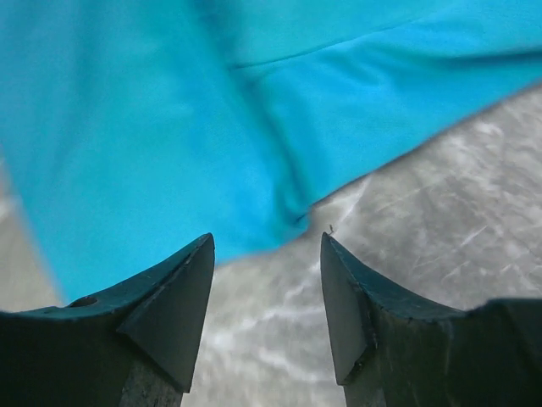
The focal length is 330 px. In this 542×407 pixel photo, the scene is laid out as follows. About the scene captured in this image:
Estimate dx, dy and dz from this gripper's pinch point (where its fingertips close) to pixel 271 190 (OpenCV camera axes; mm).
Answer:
(2, -25, 42)

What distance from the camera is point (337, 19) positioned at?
0.180m

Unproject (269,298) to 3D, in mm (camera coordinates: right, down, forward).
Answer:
(-5, 61, 213)

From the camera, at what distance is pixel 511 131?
0.172 m

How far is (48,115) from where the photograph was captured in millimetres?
230

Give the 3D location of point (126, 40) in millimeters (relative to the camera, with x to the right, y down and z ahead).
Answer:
(-96, -102, 209)

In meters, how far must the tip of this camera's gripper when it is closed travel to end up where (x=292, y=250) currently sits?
0.060

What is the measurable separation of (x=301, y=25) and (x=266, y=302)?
0.547 ft

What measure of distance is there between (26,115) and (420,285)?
28.6cm

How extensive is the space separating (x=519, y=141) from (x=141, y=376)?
198 millimetres

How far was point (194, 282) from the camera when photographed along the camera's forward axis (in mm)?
114

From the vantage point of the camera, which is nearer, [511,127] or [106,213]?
[511,127]

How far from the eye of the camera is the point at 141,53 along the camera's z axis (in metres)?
0.208

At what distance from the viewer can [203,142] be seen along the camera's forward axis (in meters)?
0.204

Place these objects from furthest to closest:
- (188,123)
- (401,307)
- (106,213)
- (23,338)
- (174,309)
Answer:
(106,213)
(188,123)
(174,309)
(401,307)
(23,338)

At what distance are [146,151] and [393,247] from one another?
0.164 metres

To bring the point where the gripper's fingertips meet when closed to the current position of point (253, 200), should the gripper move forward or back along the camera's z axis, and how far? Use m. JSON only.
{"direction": "forward", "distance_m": 0.047}

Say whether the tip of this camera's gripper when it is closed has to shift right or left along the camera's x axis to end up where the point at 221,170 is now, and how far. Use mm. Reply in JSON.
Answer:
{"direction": "left", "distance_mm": 29}

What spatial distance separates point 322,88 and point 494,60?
0.086 metres

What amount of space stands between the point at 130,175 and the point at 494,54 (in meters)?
0.218

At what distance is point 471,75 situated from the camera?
168mm

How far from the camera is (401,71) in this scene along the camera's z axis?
175 mm

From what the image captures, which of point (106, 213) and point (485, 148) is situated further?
point (106, 213)

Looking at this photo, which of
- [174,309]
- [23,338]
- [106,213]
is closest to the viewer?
[23,338]

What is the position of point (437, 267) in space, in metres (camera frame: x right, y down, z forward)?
(0.091, 0.037, 0.188)

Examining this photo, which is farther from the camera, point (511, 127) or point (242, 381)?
point (242, 381)

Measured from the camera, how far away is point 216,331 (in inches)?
8.84
